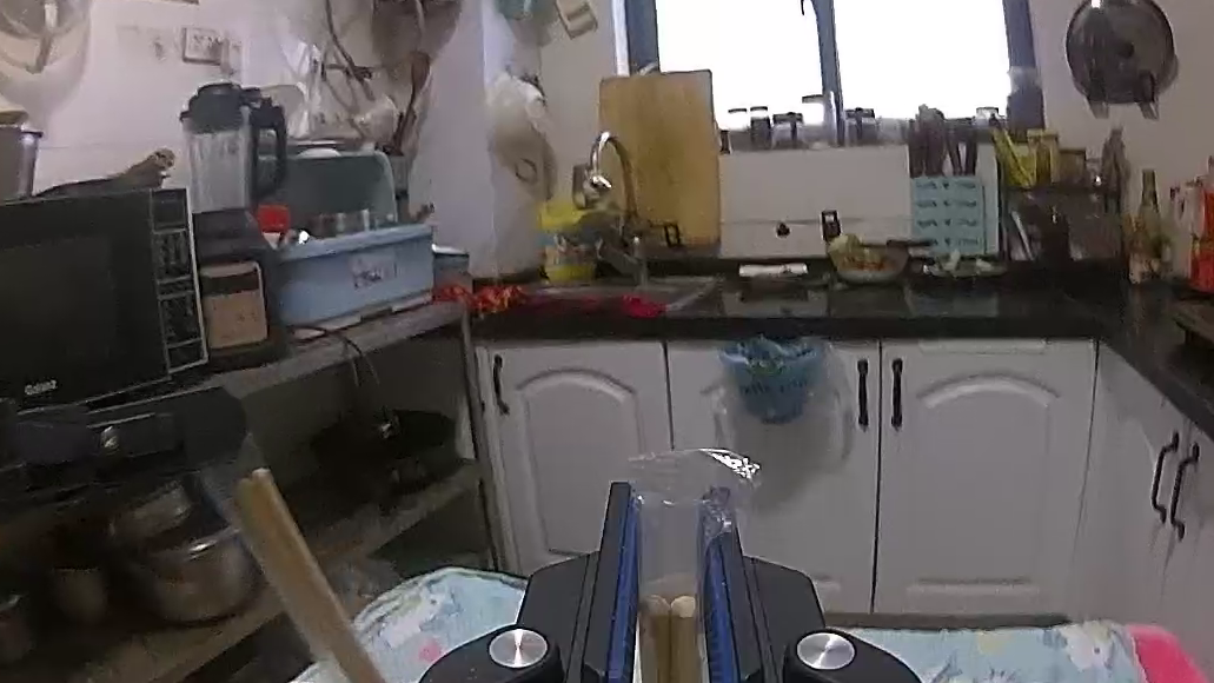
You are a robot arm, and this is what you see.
Which is it for the basket @ (776, 378) to reach the microwave @ (57, 298): farther from the camera, or closer to it?
Closer.

is the basket @ (776, 378) narrow enough for a gripper opening of 10 inches?
Yes.

To bring the basket @ (776, 378) to the microwave @ (57, 298), is the motion to the right or to the left in the image?
Left.

